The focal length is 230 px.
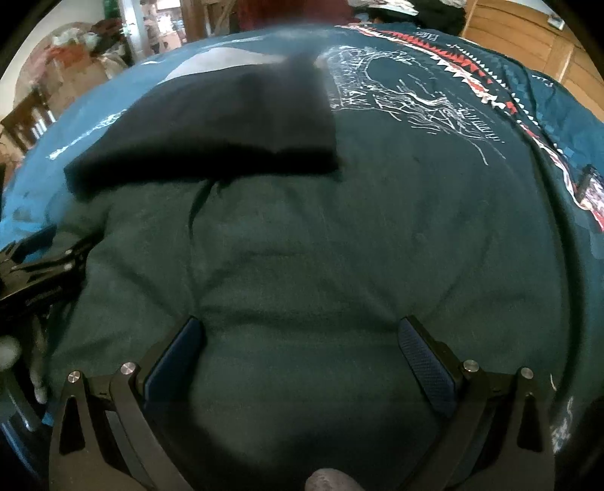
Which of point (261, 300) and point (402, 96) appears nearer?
point (261, 300)

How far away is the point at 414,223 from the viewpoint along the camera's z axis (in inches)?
4.38

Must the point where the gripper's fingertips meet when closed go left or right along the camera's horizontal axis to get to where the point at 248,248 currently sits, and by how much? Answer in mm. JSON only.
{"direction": "left", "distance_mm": 26}

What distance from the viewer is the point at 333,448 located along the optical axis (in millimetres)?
66

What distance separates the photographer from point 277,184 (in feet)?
0.421

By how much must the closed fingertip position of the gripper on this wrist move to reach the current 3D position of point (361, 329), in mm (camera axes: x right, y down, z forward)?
(25, -3, -37)

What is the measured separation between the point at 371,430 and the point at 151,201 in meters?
0.176

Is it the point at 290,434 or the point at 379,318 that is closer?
the point at 290,434

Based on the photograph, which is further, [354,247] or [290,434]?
[354,247]

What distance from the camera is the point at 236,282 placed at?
4.02 inches

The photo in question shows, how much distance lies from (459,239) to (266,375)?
4.62 inches

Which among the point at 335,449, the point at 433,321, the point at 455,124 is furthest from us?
the point at 455,124

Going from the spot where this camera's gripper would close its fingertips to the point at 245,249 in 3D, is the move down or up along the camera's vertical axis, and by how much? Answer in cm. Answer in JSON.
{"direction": "up", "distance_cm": 3.8}

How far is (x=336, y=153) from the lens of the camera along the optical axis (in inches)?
5.55

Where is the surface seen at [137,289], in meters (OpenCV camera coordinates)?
(-0.087, 0.021, 0.101)

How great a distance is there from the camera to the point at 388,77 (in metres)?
0.213

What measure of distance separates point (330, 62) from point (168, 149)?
27.6 cm

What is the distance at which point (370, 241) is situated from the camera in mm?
108

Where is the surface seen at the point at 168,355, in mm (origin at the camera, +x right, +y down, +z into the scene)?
(-50, 40, 72)

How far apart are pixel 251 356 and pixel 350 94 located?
23.7 cm

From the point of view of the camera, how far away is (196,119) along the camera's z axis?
0.136m

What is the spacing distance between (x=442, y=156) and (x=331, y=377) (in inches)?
6.26

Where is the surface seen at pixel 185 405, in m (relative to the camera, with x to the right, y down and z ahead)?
(-0.050, 0.067, 0.075)

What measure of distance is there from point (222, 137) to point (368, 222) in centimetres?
10.0

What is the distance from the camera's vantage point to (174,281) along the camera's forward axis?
10.3cm

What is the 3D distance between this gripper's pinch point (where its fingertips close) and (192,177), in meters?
0.112

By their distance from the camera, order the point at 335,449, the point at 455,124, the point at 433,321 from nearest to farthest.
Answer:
the point at 335,449, the point at 433,321, the point at 455,124
